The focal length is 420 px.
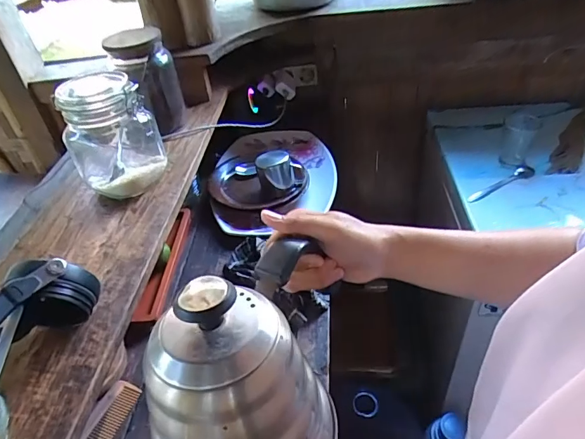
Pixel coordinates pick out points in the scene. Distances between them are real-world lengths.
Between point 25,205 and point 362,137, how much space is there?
2.905 ft

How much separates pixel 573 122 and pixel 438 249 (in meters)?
0.809

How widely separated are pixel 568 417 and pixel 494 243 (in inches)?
8.57

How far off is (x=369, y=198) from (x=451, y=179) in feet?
2.120

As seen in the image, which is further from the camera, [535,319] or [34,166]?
[34,166]

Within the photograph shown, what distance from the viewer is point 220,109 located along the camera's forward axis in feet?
2.482

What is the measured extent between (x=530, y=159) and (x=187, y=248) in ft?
2.267

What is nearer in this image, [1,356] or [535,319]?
[535,319]

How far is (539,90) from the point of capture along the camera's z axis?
1.031 metres

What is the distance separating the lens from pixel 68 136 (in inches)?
22.13

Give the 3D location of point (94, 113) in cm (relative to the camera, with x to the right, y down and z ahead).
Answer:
(-25.5, -13.6, 53.9)

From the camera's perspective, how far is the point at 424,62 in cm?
104.0

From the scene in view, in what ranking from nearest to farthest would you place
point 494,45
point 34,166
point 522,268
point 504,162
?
point 522,268 → point 504,162 → point 494,45 → point 34,166

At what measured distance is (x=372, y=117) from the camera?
3.887ft

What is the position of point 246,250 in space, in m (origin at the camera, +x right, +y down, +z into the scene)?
(-0.075, 0.049, 0.678)

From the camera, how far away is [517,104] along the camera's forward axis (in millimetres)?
1035

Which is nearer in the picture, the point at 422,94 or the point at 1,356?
the point at 1,356

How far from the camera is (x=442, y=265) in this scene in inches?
14.94

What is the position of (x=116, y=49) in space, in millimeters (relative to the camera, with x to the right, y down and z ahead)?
(-274, -264, 650)

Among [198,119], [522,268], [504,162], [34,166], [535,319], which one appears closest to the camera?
[535,319]

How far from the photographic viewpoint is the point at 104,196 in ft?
1.999

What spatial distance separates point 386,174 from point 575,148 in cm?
61.6

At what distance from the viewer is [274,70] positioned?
0.978m
